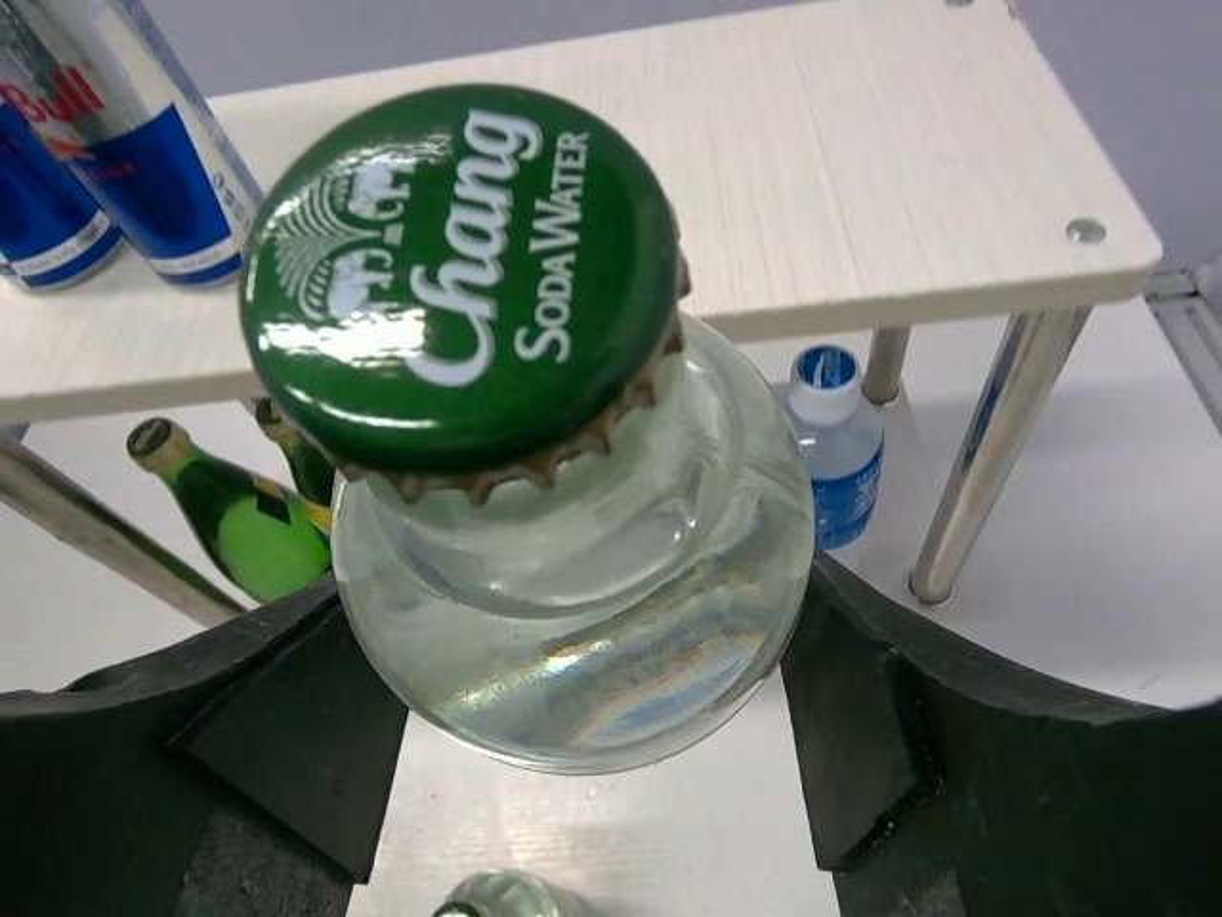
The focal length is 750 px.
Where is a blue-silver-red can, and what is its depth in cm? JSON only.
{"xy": [90, 71], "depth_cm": 22.8}
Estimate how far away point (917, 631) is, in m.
0.092
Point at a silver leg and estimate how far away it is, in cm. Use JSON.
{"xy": [1037, 342], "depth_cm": 27.8}
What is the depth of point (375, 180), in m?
0.067
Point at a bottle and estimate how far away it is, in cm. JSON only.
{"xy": [575, 530], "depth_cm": 8.3}
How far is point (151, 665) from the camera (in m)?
0.082
